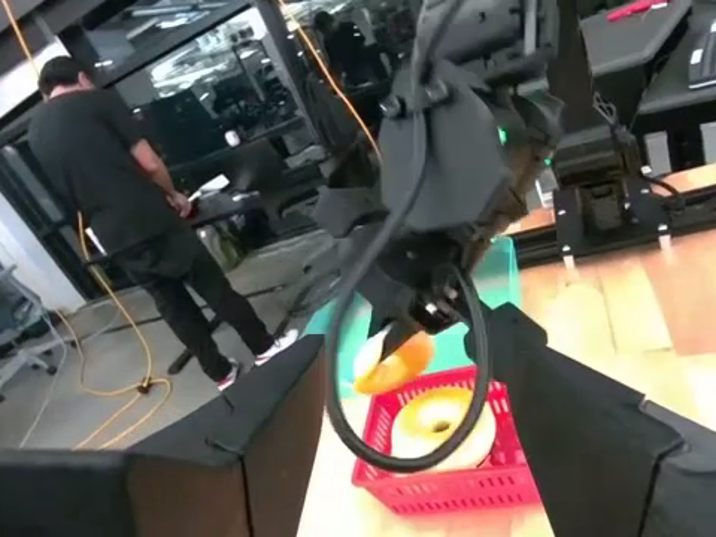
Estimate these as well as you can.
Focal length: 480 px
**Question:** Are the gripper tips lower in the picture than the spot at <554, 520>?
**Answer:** no

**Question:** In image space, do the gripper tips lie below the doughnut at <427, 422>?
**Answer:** no

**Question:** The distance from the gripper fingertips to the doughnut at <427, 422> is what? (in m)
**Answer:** 0.307 m

